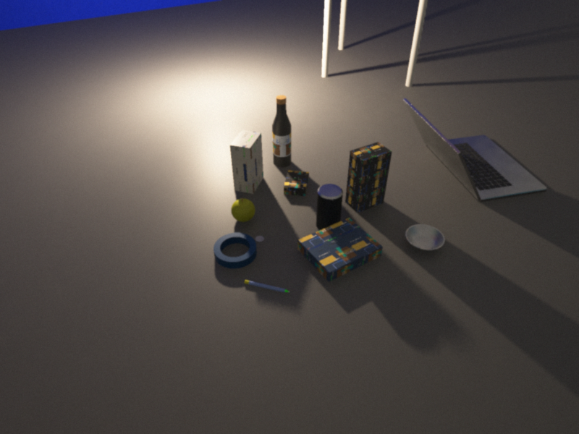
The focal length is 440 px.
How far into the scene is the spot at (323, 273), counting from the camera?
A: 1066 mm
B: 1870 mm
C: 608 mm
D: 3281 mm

A

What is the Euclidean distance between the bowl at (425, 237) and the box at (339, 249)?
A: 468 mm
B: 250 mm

B

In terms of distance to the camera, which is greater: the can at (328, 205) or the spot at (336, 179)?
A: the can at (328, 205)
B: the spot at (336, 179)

B

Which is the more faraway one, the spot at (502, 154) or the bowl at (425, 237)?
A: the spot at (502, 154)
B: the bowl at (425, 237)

A

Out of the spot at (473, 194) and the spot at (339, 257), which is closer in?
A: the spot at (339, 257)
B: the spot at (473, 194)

A

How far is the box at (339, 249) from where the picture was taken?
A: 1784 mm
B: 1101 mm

B

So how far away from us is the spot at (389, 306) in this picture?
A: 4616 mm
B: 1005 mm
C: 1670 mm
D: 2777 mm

B

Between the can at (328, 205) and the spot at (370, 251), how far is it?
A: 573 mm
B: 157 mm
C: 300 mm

B

